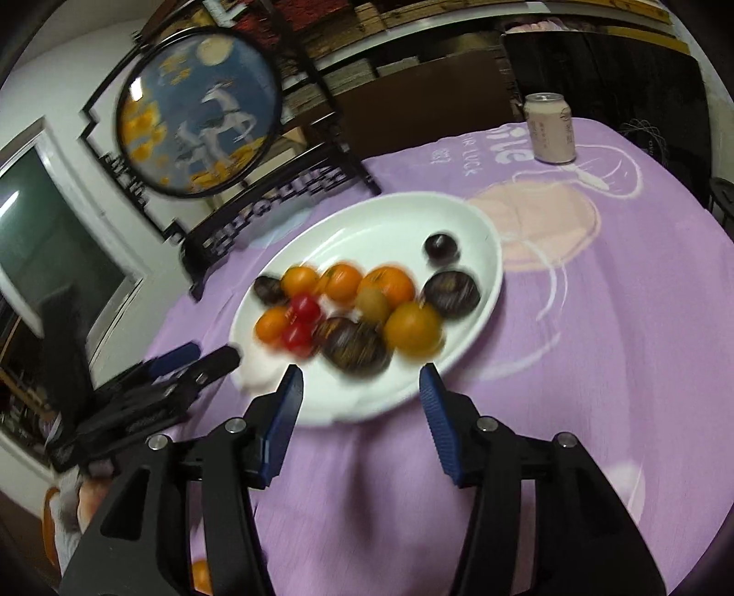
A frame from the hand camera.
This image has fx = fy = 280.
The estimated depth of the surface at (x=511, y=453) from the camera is 6 cm.
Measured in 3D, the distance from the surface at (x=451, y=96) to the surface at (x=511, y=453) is 106 cm.
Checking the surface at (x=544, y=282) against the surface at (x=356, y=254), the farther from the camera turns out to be the surface at (x=356, y=254).
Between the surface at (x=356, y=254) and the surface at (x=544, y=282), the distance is 19 cm.
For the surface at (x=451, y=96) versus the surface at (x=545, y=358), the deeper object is the surface at (x=451, y=96).
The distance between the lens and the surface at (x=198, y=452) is 7 cm.
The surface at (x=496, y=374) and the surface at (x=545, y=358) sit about 3 cm from each other.
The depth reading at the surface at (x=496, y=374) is 16 cm.
